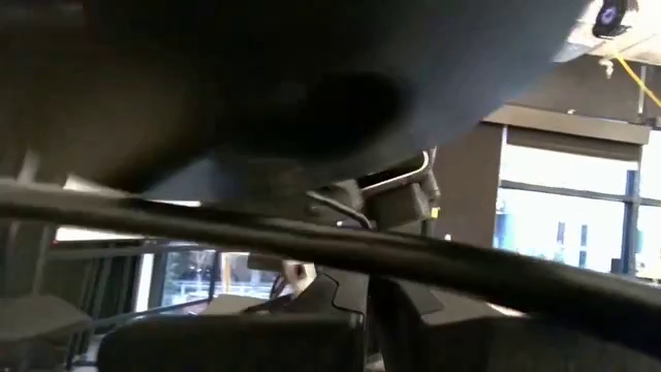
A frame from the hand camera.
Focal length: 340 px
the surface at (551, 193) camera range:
3.384 m.
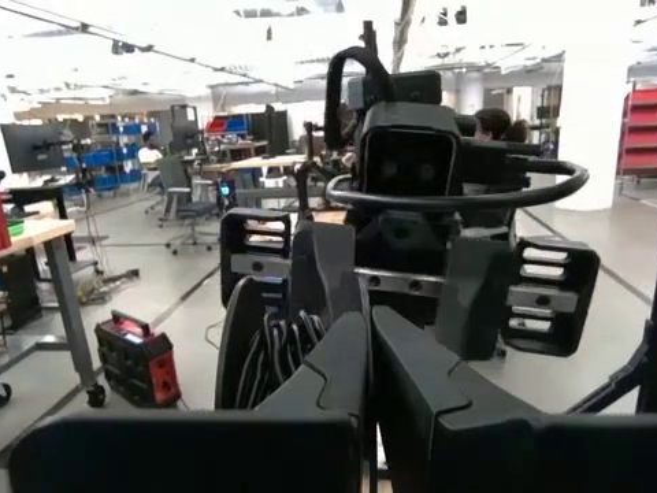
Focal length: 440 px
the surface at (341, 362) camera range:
0.074 m.
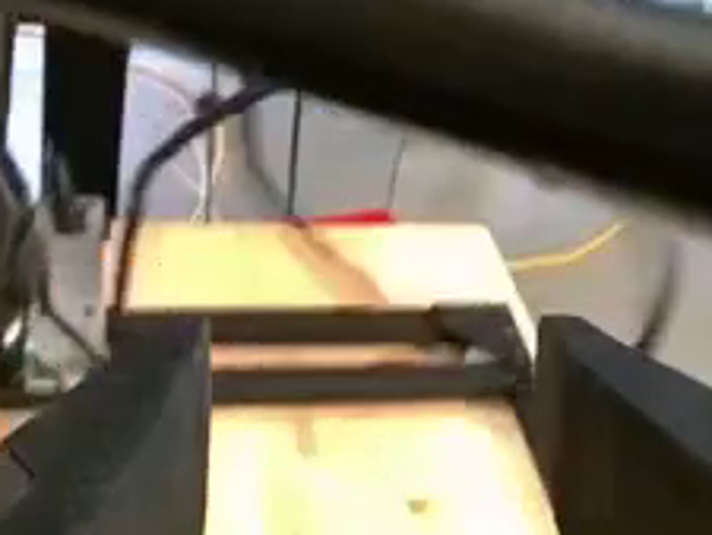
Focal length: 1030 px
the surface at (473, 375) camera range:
0.731 m.
